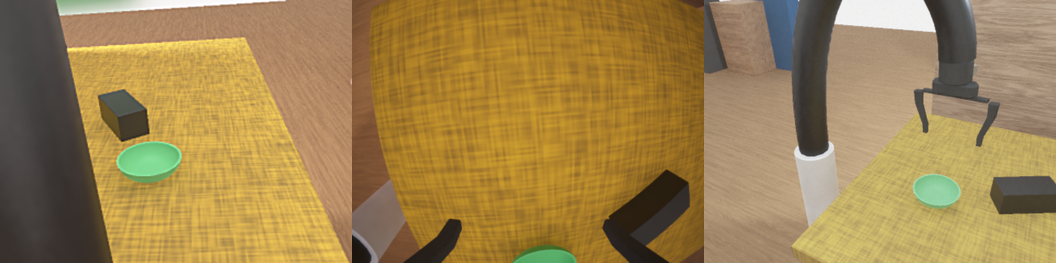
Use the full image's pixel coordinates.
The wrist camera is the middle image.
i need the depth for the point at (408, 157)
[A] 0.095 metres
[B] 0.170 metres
B
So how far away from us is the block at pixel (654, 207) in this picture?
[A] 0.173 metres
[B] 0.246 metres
A
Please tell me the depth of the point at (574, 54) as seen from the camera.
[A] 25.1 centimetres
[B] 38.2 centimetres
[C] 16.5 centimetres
C
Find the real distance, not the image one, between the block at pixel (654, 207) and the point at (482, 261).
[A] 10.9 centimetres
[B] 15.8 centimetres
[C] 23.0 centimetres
C
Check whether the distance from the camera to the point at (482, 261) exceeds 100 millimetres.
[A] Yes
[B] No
A
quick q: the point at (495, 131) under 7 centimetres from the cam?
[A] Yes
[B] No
B
